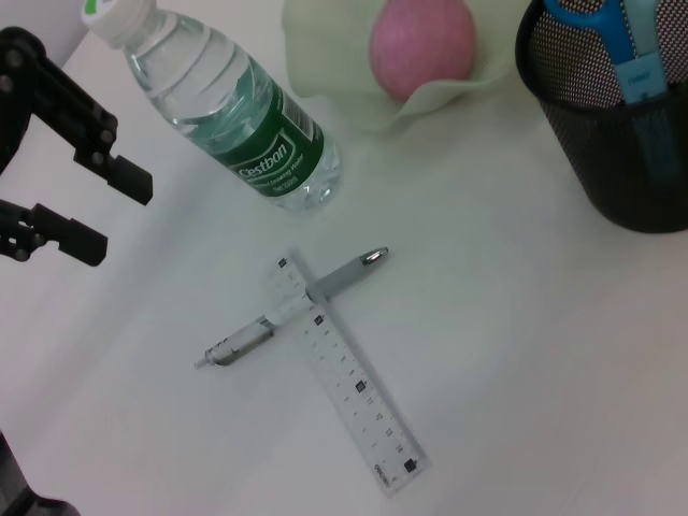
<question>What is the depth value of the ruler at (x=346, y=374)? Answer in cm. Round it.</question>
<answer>About 37 cm.</answer>
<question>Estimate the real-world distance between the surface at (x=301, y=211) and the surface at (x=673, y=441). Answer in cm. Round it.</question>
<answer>They're about 26 cm apart.</answer>
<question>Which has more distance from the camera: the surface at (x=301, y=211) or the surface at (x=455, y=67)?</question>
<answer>The surface at (x=301, y=211) is further.</answer>
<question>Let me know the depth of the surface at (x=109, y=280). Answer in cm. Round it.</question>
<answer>It's 52 cm away.</answer>
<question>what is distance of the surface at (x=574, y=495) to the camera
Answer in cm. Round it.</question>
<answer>Roughly 28 cm.</answer>
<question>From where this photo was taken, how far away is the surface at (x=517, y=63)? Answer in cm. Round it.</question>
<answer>It's 26 cm away.</answer>
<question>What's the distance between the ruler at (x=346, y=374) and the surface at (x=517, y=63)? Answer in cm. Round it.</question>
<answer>Somewhere around 19 cm.</answer>
